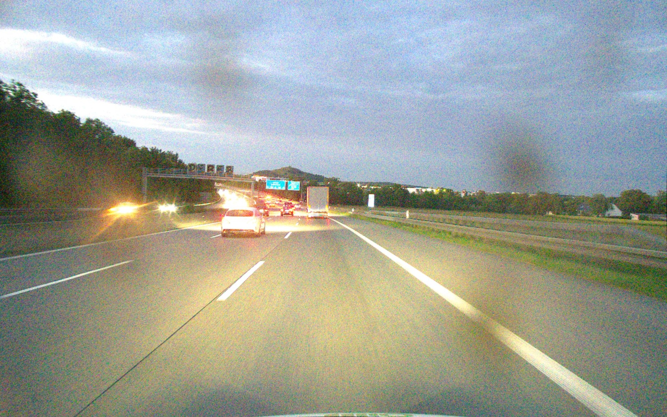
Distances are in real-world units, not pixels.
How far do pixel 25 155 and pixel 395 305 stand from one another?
240 feet

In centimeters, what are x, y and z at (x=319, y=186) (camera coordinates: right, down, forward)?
(-241, -216, 6767)

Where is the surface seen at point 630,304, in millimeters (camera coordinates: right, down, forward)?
(4700, 1527, 9035)

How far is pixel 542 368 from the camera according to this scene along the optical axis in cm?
535

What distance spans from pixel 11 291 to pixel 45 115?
7432 centimetres

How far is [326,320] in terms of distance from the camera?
7617mm

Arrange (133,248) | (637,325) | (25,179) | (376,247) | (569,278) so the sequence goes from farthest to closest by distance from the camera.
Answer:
(25,179)
(376,247)
(133,248)
(569,278)
(637,325)

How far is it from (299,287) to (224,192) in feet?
50.0

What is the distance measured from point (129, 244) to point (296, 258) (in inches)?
335

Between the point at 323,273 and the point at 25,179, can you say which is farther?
the point at 25,179

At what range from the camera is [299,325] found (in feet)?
24.0

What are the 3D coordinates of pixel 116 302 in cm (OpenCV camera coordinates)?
(-350, 147, 884)

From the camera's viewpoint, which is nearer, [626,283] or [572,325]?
[572,325]

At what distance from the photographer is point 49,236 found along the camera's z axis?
1943cm

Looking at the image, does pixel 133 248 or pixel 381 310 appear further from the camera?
pixel 133 248

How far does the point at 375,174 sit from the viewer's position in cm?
7367

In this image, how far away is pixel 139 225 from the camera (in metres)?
29.3

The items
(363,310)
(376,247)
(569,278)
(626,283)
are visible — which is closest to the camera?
(363,310)

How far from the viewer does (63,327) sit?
6.90 metres

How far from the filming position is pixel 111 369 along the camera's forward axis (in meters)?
5.25

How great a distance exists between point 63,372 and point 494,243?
1791 cm

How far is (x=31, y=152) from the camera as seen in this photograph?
2776 inches

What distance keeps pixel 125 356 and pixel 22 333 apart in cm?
191
